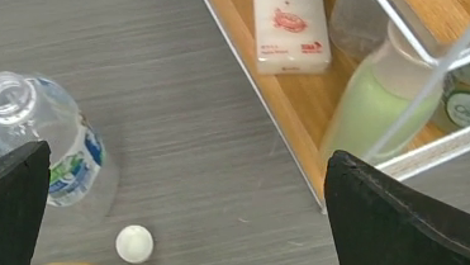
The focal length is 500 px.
Does the width of the white cap @ (x=133, y=242) fall short of 2 inches? True or false?
True.
Horizontally speaking, does the white cap @ (x=133, y=242) need to move left or right to be in the middle of the image?
Right.
